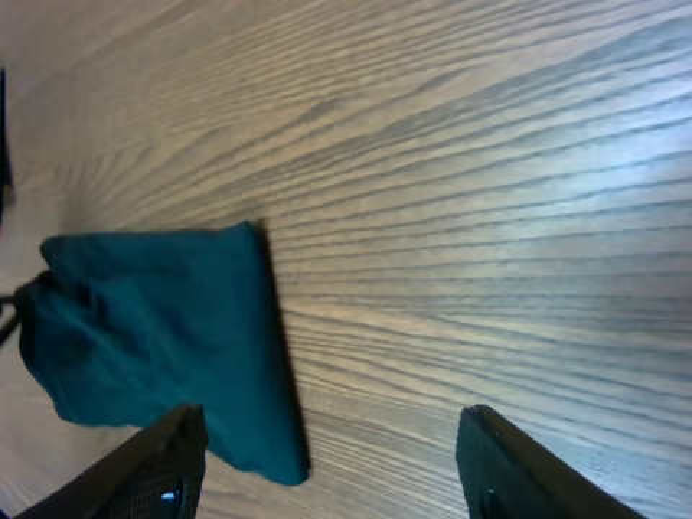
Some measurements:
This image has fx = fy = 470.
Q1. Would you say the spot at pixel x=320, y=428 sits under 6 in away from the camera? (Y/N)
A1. N

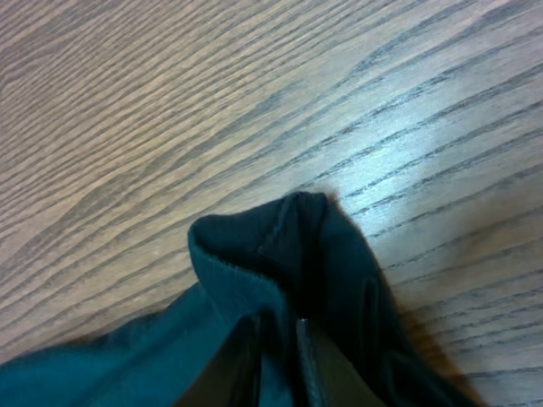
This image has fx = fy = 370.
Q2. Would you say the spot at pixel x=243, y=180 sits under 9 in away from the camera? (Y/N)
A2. Y

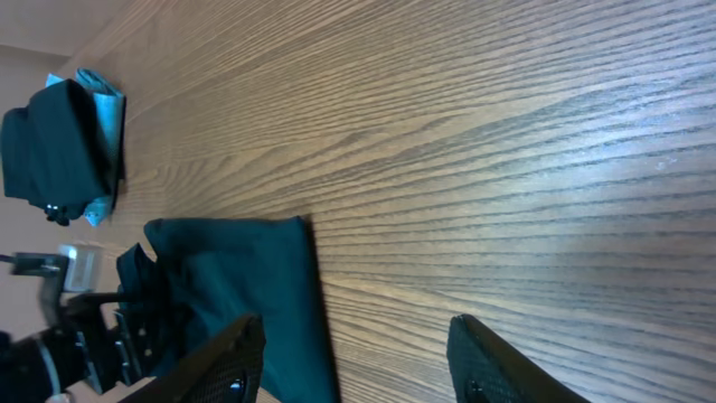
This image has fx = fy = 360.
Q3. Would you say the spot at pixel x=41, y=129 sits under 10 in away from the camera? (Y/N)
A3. N

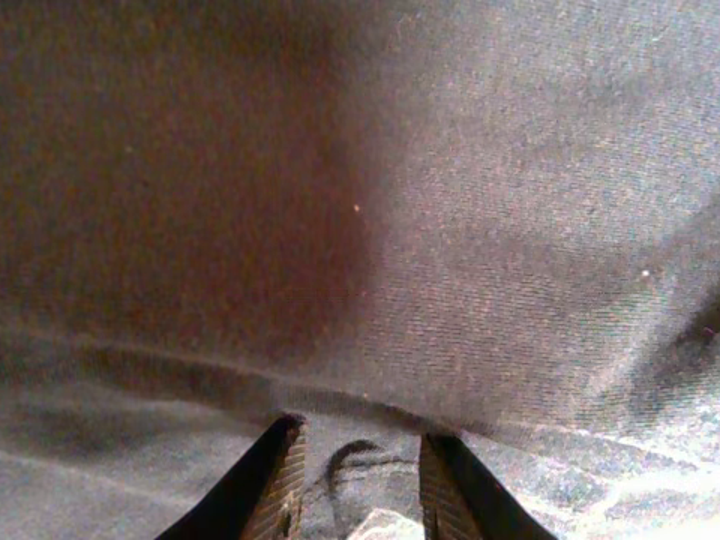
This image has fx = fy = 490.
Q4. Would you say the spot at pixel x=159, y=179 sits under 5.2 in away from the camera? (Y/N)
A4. Y

